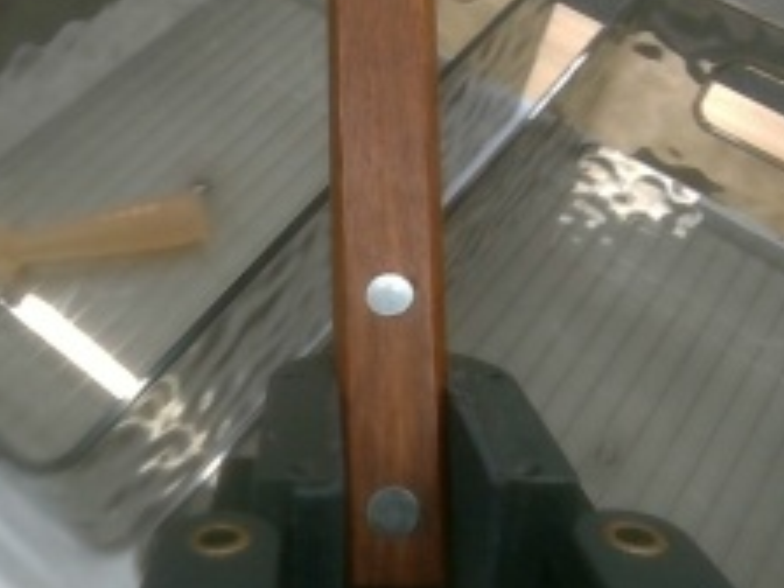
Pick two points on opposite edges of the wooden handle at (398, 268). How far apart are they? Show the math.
True span ~ 1.3 cm
Endpoints: (335, 270), (444, 267)
Span in the image = sqrt((444 - 335)**2 + (270 - 267)**2) = 109 px
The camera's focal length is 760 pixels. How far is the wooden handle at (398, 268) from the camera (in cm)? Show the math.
Distance = focal length * true span / span in the image = 760 * 1.3 / 109 = 9.1 cm
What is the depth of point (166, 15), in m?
0.339
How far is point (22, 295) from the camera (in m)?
0.272
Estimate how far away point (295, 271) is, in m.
0.216
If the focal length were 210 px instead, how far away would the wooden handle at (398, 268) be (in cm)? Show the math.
Distance = focal length * true span / span in the image = 210 * 1.3 / 109 = 2.5 cm
